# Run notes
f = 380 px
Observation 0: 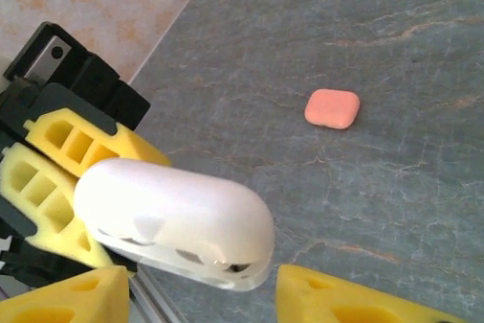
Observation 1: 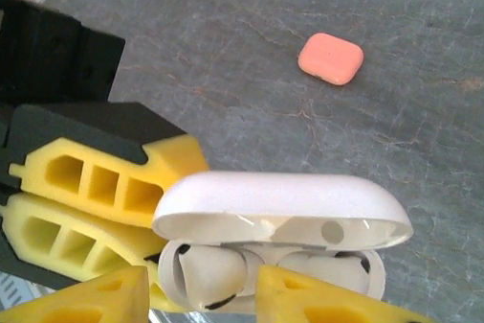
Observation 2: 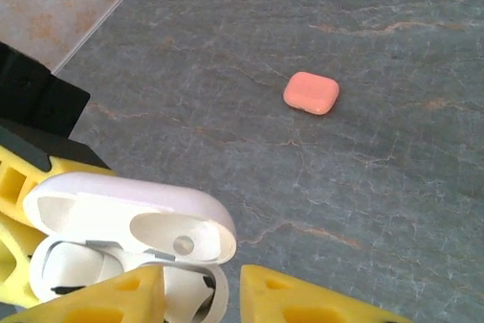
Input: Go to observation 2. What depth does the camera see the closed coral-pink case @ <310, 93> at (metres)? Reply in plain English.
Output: About 0.428 m from the camera.
